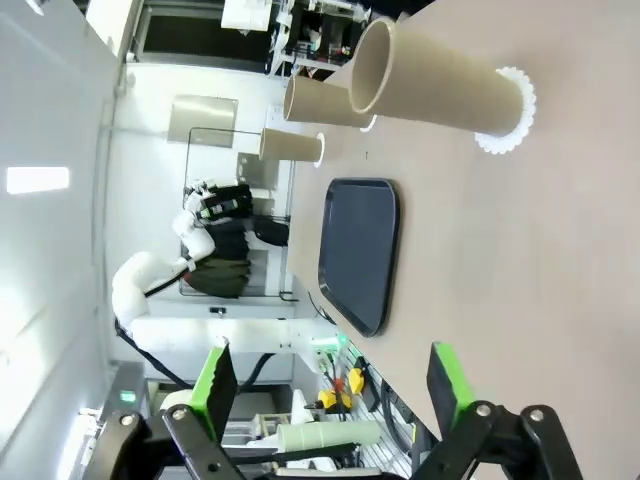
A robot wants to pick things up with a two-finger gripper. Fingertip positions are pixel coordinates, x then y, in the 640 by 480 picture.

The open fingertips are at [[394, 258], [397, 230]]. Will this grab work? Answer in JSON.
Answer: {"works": false, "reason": "too_narrow"}

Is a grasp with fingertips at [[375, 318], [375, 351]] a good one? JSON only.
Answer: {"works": true}

